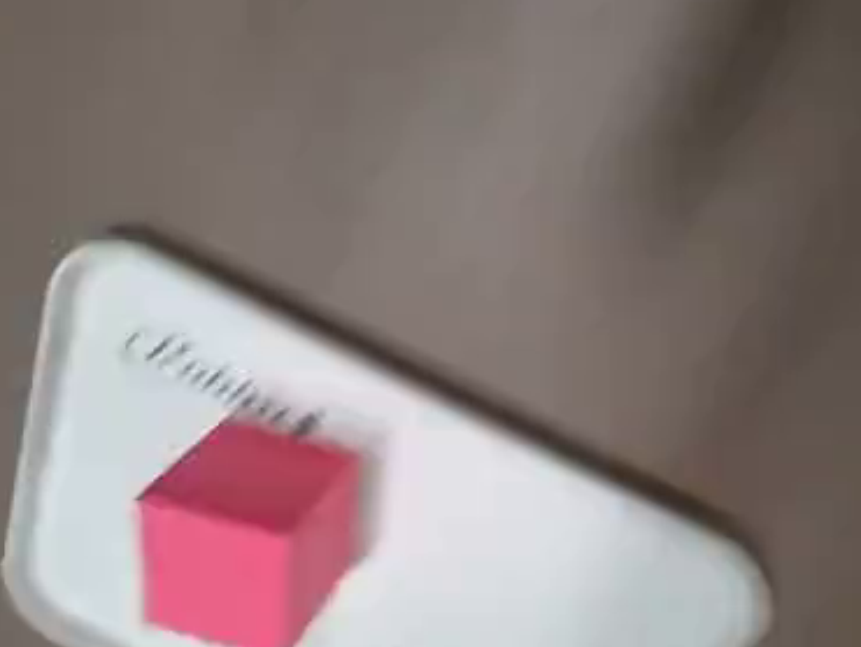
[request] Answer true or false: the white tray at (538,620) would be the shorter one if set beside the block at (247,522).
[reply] false
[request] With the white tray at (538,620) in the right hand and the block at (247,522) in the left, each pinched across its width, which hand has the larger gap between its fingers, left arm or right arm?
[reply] right arm
